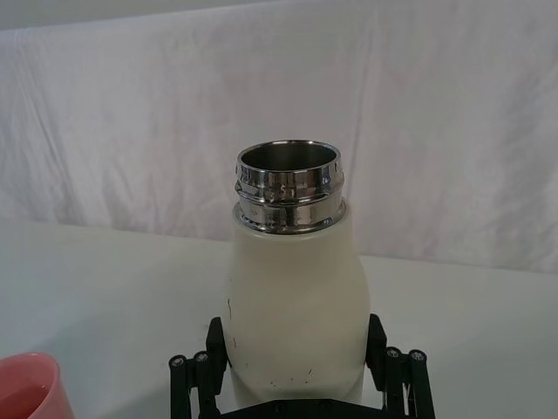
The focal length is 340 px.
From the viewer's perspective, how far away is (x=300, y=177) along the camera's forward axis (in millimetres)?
121

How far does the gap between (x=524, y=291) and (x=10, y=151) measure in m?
0.841

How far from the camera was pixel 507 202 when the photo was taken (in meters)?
0.441

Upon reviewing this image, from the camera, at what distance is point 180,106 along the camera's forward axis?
1.650ft

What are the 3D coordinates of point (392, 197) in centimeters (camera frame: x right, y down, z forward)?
(15.4, -2.4, 47.7)

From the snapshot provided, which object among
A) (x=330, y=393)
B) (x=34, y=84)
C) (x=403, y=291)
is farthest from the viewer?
(x=34, y=84)

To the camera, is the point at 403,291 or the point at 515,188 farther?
the point at 515,188

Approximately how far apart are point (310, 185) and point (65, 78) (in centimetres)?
58.1

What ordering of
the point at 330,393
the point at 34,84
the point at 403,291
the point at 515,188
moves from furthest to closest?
the point at 34,84 > the point at 515,188 > the point at 403,291 > the point at 330,393

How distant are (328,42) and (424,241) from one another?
30.0cm

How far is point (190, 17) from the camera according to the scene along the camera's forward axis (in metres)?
0.449

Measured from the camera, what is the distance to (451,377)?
28.7 cm

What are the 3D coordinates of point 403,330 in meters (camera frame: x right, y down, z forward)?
(0.119, 0.114, 0.336)

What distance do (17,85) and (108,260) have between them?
353 millimetres

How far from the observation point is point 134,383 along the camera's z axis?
30.1 cm

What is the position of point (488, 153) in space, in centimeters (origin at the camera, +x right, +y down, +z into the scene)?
(25.5, -7.6, 42.0)

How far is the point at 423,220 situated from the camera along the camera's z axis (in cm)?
48.0

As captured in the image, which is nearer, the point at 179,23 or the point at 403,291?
the point at 403,291

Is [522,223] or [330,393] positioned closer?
[330,393]

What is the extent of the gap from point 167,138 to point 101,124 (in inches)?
4.81

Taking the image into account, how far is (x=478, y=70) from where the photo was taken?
1.262 ft

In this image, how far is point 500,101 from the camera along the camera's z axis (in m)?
0.393

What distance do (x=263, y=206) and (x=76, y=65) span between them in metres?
0.552
